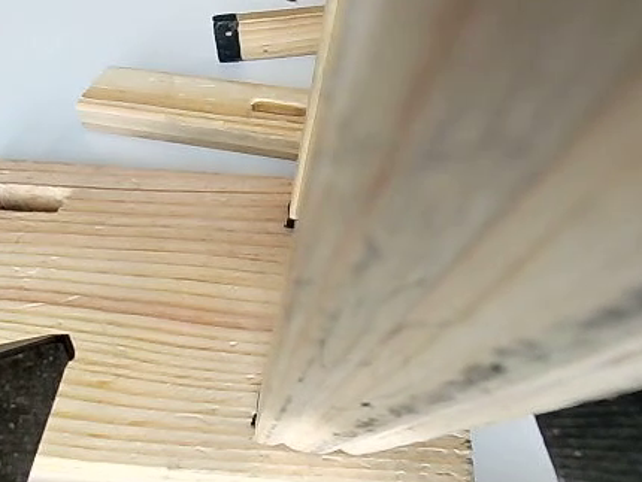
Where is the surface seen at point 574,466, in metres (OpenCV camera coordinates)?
(0.040, 0.036, 0.072)

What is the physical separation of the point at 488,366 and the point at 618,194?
32mm

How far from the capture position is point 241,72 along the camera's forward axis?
30.5 centimetres

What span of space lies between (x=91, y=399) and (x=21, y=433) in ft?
0.265

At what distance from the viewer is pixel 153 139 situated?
0.843 feet

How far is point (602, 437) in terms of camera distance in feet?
0.218

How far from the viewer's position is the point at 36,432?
2.88 inches

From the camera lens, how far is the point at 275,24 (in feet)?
1.000

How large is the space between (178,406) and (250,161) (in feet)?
0.489

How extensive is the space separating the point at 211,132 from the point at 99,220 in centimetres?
7.9

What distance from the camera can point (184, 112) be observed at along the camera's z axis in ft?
0.813

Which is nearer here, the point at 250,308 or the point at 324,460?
the point at 324,460

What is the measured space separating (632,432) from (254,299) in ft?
0.427

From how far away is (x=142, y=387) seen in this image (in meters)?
0.146

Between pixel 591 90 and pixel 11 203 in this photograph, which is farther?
pixel 11 203

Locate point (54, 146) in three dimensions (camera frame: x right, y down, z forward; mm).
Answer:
(-151, -53, 256)

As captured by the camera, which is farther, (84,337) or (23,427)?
(84,337)

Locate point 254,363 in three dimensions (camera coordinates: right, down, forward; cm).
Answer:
(-2.3, 4.3, 15.4)

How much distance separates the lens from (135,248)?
18.6cm

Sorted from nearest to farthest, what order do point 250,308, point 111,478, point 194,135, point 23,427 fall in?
point 23,427 → point 111,478 → point 250,308 → point 194,135

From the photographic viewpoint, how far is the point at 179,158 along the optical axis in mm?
254

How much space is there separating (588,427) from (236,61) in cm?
29.7

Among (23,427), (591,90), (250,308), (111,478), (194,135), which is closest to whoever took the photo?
(591,90)
